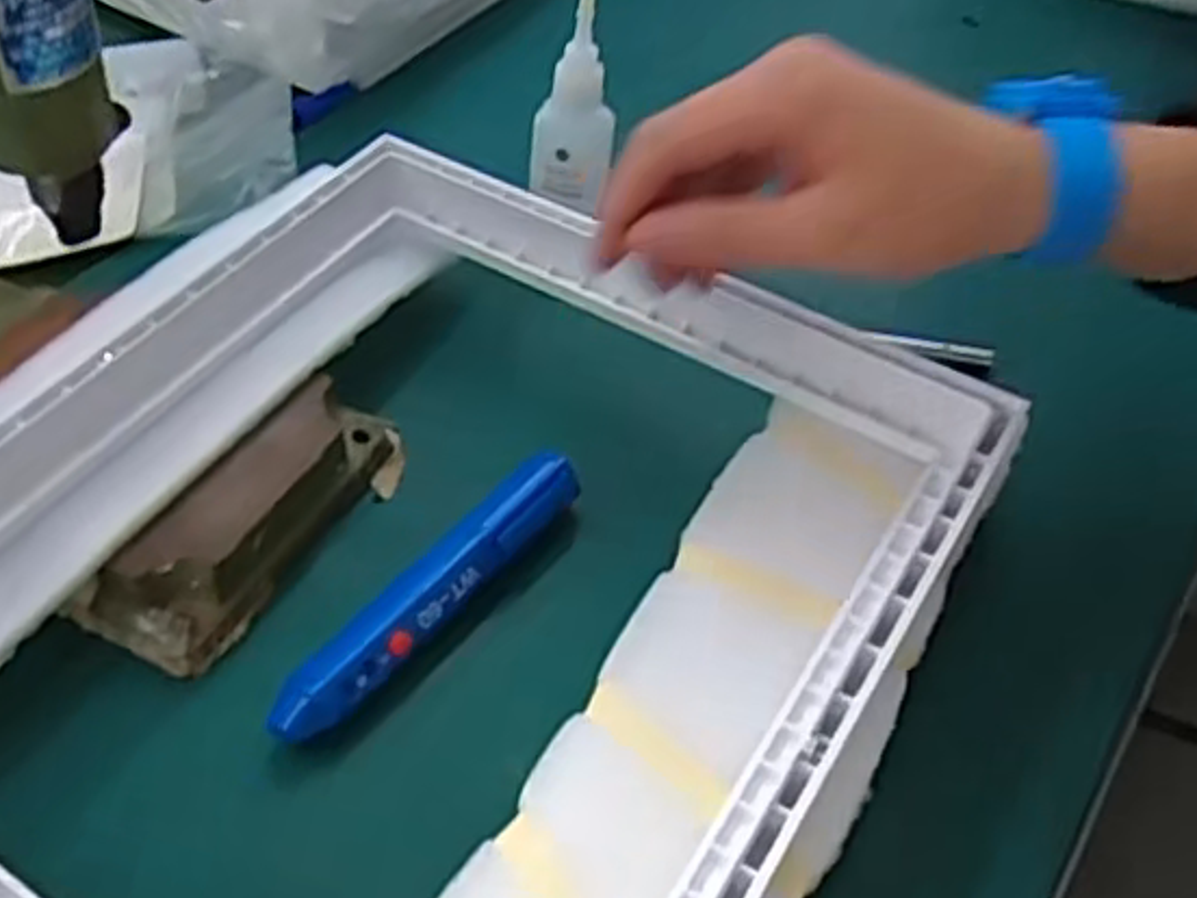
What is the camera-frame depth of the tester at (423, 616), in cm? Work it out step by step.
Edges: (275, 739), (571, 464)
Real size parallel to the image plane ≈ 13.9 cm
Size in the image = √((571 - 275)² + (739 - 464)²) = 404 px
Focal length ≈ 1230 px
Distance = focal length × real size / size in the image = 1230 × 13.9 / 404 = 42.3 cm
